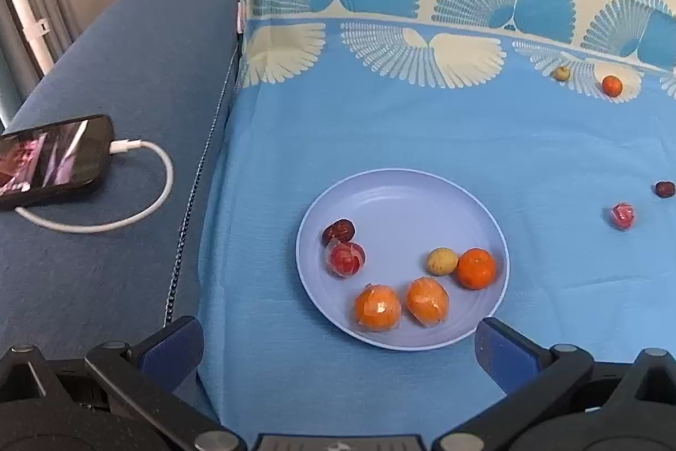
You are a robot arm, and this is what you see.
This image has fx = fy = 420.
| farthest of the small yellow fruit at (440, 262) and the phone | small yellow fruit |
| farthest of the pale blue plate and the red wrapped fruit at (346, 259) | pale blue plate |
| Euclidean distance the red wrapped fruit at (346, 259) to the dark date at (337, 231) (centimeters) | 3.7 |
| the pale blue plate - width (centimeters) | 20.0 |
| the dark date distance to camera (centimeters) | 39.6 |
